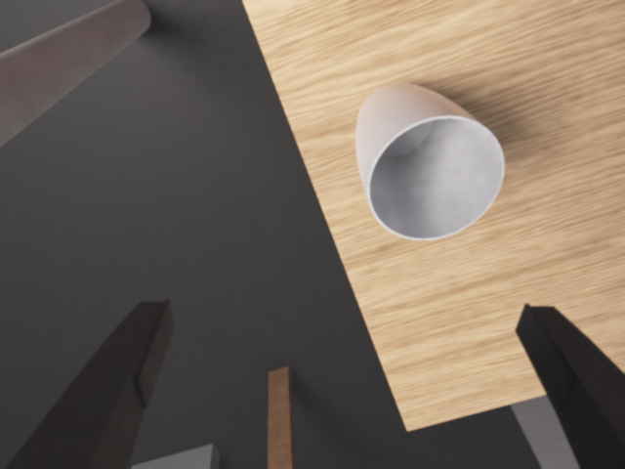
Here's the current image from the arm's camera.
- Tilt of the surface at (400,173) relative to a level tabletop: 80°
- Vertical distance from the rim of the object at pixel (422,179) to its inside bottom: 12.4cm
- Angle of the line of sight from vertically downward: 34°
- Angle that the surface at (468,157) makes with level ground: 86°
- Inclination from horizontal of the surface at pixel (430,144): 78°
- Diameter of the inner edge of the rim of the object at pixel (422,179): 9.4cm
